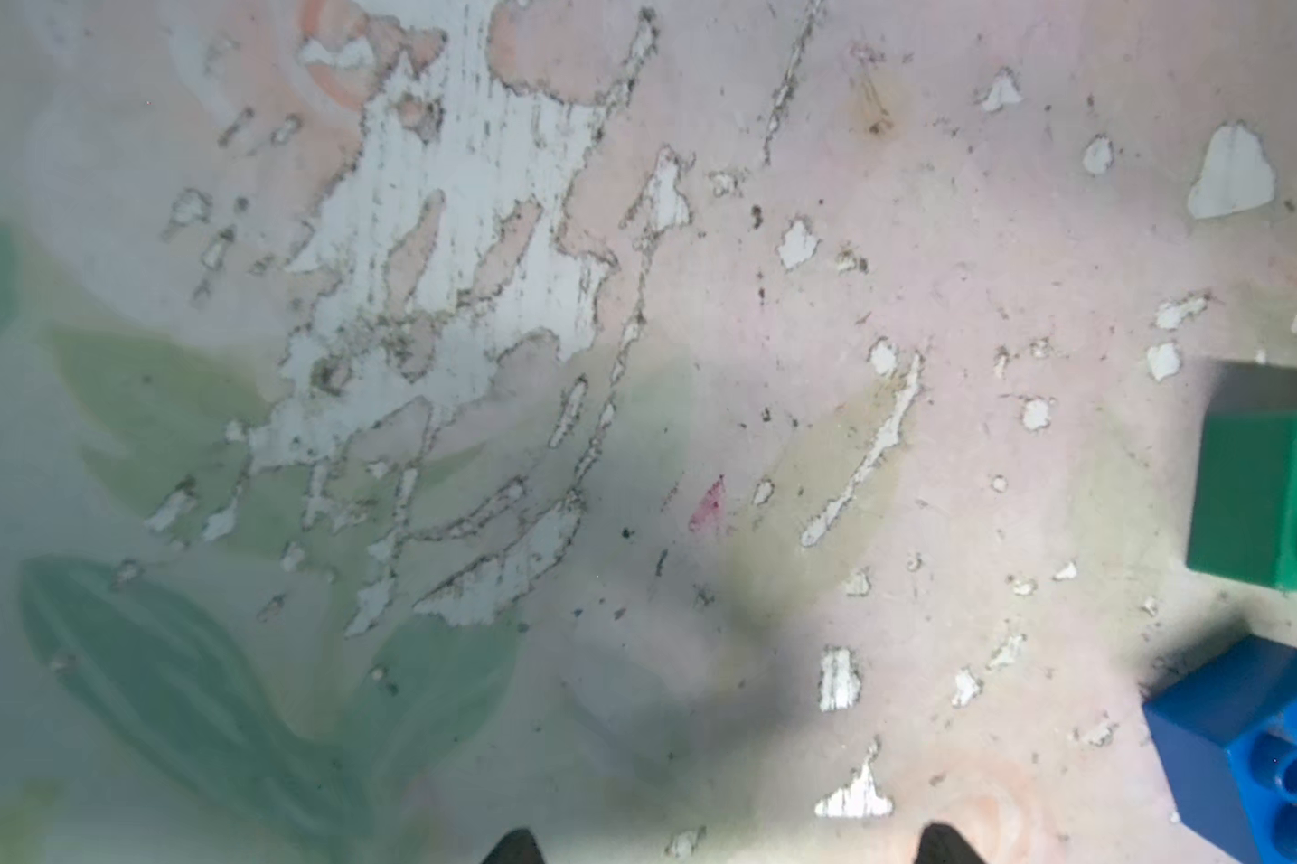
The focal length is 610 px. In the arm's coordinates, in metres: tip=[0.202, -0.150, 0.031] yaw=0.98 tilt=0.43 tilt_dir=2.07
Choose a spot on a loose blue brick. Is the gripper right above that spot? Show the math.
Loose blue brick: pixel (1270, 753)
Spot straight below the gripper: (706, 763)
Offset right in the image ≈ 0.103 m
Offset up in the image ≈ 0.003 m
Image right, in the arm's axes = (cos(yaw), sin(yaw)) = (cos(0.98), sin(0.98)) = (0.557, 0.830)
Image up, in the arm's axes = (-sin(yaw), cos(yaw)) = (-0.830, 0.557)
Move = offset right × image right + offset up × image up = 0.103 × (0.557, 0.830) + 0.003 × (-0.830, 0.557) = (0.055, 0.087) m
Goal = tip + move = (0.202, -0.150) + (0.055, 0.087) = (0.257, -0.063) m
Distance to move = √(0.055² + 0.087²) = 0.103 m
Lined up (within 0.02 m)? 0.103 ≥ 0.02, so no
